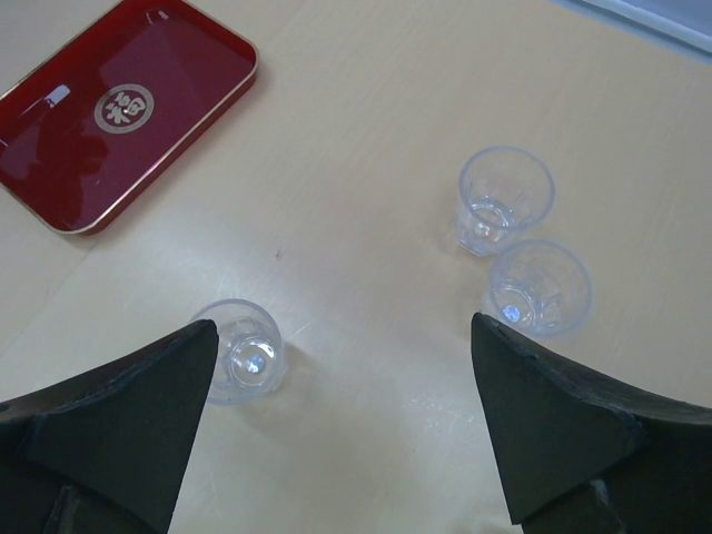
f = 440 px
From the lens, point <177, 138> is about 39.0 cm away.
The estimated depth of point <431, 304> from the camera is 34.1 cm.
Seen from the camera, point <429, 201> lies at a depth of 36.9 cm.
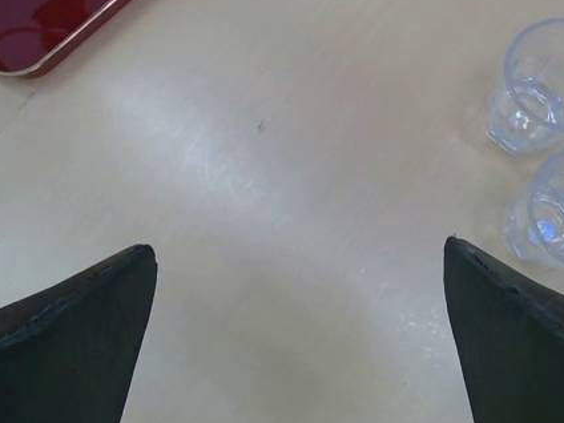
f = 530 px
From the lens, point <447, 331> is about 30.9 cm away.
The estimated depth of point <558, 375> from the camera is 7.8 cm.
Seen from the camera, point <91, 218> lies at a depth of 34.1 cm.
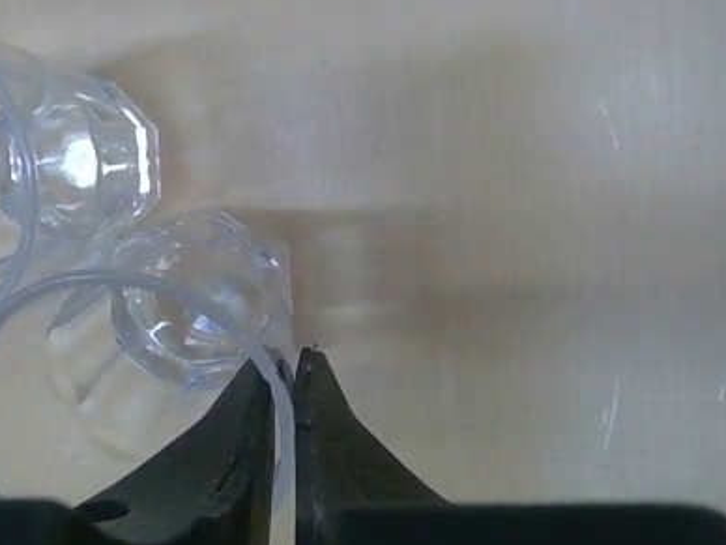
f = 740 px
From the lens, point <210, 118> is about 19.4 cm away.
The estimated depth of point <659, 487> from the camera is 19.2 cm.
Seen from the camera, point <107, 220> lies at a depth of 20.2 cm.
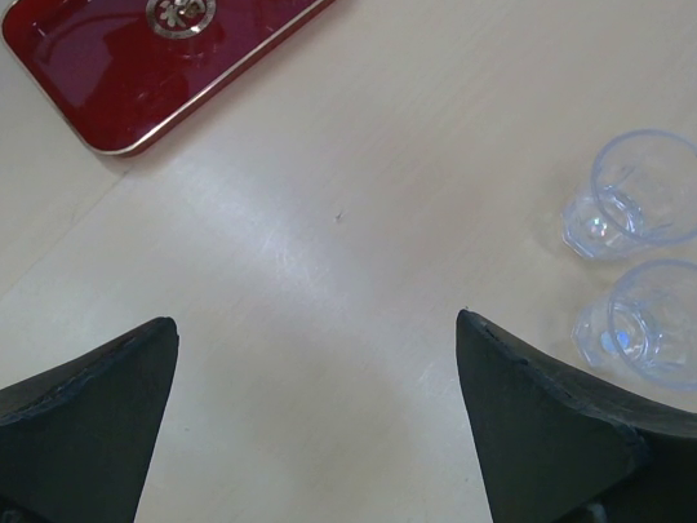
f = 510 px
From the lens, point <307, 276> is about 33.5 cm away.
The estimated depth of point <547, 457> from the camera is 8.7 cm.
Seen from the camera, point <347, 235> lies at a depth of 34.0 cm.
